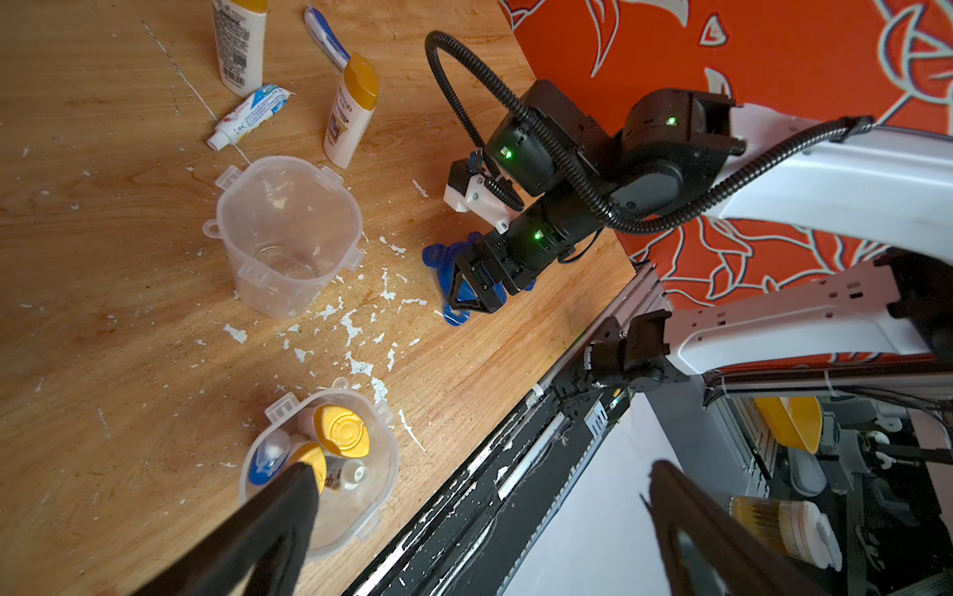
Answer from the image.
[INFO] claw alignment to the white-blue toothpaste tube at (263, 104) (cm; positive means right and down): -22.2, -9.1
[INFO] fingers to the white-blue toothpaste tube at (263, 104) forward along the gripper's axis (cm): 31.9
